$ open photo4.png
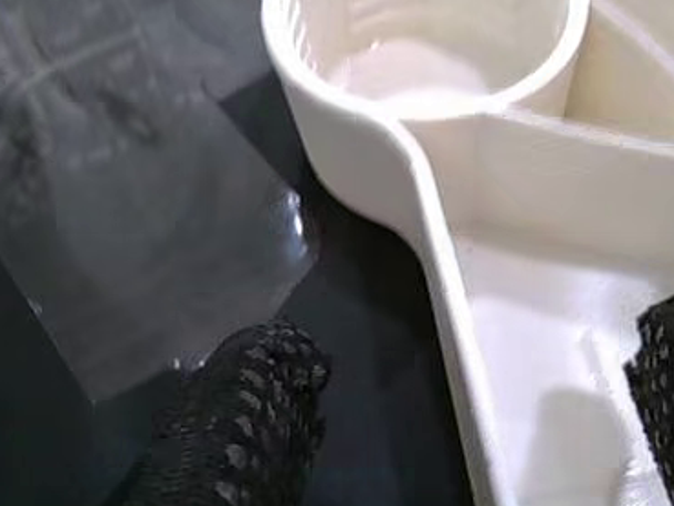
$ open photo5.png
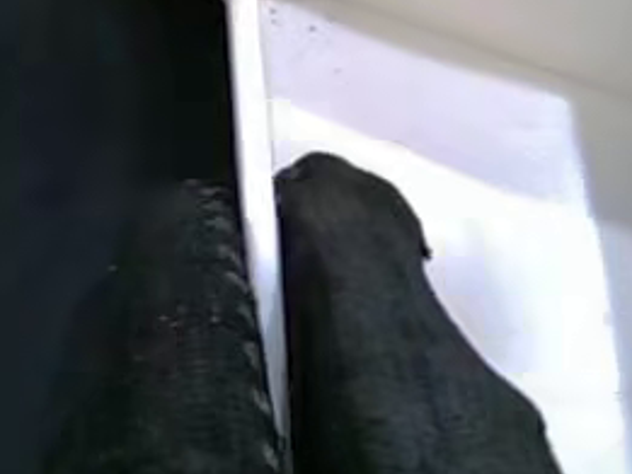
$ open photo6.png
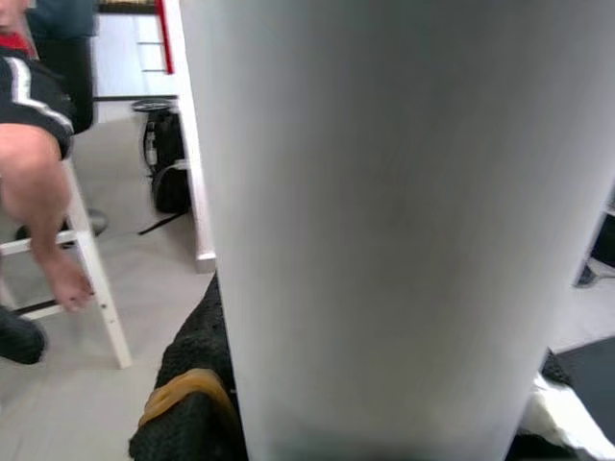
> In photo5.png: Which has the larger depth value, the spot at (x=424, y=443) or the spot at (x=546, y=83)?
spot at (x=546, y=83)
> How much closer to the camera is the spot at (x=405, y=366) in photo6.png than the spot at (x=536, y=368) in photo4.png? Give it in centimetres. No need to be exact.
8
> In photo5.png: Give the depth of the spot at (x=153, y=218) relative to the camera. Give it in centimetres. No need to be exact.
8
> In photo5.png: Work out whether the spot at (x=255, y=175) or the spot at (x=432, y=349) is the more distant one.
spot at (x=255, y=175)
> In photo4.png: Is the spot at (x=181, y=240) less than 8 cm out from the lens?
nope
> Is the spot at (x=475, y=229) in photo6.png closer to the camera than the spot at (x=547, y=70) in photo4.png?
yep
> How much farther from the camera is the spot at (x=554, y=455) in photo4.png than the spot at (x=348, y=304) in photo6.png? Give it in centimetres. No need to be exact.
8
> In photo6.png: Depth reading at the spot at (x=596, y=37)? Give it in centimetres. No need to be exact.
3
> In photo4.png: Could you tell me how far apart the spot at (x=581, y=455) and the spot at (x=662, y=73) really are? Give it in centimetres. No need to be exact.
8
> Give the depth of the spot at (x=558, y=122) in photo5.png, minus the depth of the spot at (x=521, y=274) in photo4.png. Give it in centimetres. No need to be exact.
4
